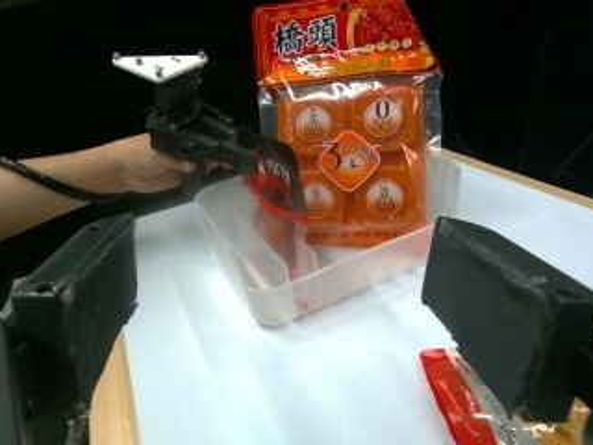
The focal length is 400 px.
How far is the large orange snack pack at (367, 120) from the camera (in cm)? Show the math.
True size ≈ 18.1 cm
Opposite edges: (261, 128), (440, 116)
Size in pixels = √((440 - 261)² + (128 - 116)²) = 179 px
Depth = focal length · true size / size in pixels = 400 · 18.1 / 179 = 40.4 cm
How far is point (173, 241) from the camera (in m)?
0.524
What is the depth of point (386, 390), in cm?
28.8
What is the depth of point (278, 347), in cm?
34.0
